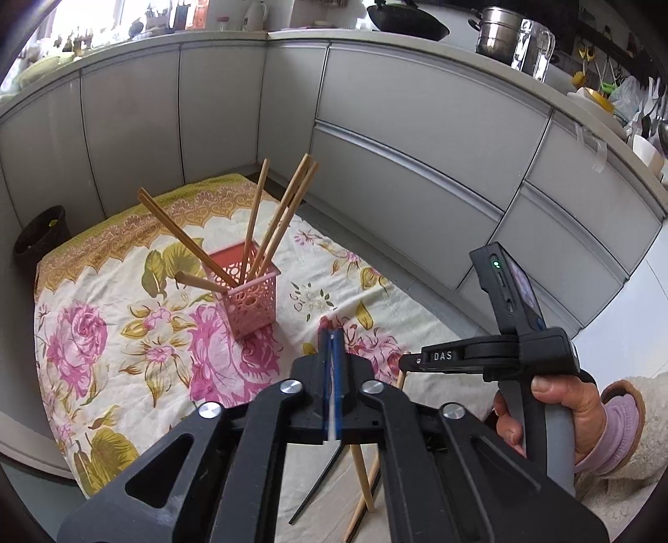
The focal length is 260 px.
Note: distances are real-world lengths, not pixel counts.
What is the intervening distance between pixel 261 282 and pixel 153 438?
0.240 meters

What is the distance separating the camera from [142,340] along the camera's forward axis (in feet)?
0.929

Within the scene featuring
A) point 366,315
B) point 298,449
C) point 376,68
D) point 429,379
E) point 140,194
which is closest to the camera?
point 140,194

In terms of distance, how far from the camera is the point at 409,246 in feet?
2.792

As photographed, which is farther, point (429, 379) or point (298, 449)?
point (429, 379)

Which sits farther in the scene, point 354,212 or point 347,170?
point 354,212

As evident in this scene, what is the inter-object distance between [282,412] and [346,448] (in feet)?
0.796

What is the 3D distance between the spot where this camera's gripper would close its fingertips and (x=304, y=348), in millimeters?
216

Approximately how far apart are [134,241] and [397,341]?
516mm

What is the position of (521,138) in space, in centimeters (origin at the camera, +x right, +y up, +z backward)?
(45.8, 33.0, -44.2)

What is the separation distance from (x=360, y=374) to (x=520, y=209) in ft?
2.224

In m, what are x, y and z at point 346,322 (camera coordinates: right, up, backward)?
(0.018, -0.073, -0.376)

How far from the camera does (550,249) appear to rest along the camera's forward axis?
0.505m

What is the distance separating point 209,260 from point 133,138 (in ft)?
2.866

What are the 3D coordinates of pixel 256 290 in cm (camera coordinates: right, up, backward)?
(-9.0, -1.9, -28.8)

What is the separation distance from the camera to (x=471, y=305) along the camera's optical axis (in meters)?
0.798

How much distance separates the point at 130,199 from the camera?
0.791m

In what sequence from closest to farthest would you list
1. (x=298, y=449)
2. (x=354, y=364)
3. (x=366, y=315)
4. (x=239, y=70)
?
(x=354, y=364)
(x=298, y=449)
(x=366, y=315)
(x=239, y=70)

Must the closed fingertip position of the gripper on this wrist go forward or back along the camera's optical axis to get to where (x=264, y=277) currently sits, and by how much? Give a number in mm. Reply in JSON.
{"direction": "forward", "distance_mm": 148}

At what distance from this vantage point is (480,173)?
0.567 metres

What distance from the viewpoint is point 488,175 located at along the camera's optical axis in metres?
0.555

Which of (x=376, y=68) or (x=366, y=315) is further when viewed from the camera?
(x=376, y=68)

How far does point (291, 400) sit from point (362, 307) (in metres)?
0.331

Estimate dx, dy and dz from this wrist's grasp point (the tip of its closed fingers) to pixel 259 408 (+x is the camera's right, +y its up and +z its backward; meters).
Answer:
(-0.022, -0.005, 0.064)

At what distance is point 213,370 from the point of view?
0.286 metres

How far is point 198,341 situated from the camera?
1.012 feet

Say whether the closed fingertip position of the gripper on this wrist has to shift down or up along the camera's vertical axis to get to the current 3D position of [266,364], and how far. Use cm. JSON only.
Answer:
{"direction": "down", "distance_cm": 8.1}
